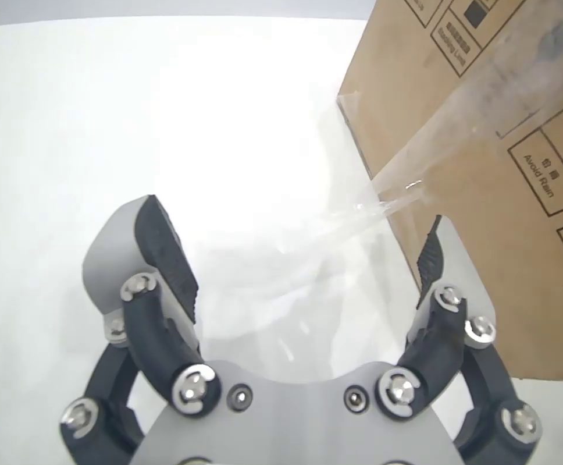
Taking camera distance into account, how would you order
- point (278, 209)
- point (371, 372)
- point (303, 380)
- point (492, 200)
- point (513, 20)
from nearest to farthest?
point (371, 372), point (513, 20), point (492, 200), point (303, 380), point (278, 209)

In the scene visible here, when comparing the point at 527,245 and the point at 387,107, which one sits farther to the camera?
the point at 387,107

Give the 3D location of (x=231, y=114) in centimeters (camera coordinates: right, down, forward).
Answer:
(-4.1, -9.7, 22.2)

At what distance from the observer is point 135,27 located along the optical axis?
0.237 m

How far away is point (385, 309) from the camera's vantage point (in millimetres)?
186

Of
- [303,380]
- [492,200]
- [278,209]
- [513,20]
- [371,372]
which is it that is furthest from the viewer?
[278,209]

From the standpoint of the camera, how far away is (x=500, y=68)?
0.104m

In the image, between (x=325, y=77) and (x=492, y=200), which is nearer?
(x=492, y=200)

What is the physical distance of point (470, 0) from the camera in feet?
0.352

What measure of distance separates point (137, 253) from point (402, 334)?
0.543 ft

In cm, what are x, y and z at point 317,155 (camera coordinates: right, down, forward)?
(2.9, -6.3, 22.1)

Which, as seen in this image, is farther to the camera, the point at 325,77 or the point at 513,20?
the point at 325,77

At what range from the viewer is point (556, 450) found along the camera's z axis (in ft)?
0.554

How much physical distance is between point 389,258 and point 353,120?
0.391 feet

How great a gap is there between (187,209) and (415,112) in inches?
6.23

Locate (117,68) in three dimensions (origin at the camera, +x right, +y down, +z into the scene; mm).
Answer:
(-137, -135, 218)

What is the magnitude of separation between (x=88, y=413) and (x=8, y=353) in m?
0.119

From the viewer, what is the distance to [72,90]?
204 millimetres

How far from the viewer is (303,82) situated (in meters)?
0.248

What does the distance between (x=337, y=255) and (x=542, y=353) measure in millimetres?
116

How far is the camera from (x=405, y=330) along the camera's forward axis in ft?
0.600

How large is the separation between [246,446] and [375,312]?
148 mm

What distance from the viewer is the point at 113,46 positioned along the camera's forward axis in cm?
22.5
